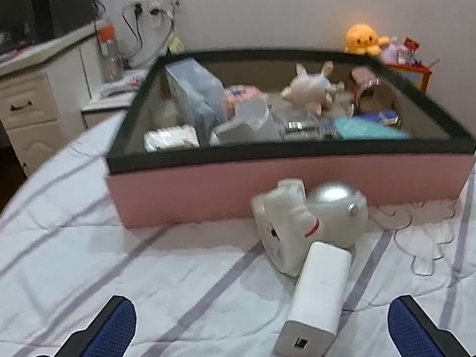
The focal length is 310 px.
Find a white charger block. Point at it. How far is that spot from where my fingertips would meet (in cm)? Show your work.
Where the fingertips would meet: at (258, 289), depth ~ 13.1 cm
White charger block: at (309, 330), depth ~ 12.2 cm
Forward = object depth - fingertip depth = 12.2 - 13.1 = -0.9 cm
Right of the fingertips ~ 2.2 cm
Down from the fingertips ~ 1.6 cm
Distance = sqrt(forward**2 + right**2 + down**2) = sqrt((-0.9)**2 + 2.2**2 + 1.6**2) = 2.9 cm
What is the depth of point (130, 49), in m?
1.188
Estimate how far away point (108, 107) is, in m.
1.005
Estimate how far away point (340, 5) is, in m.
1.077
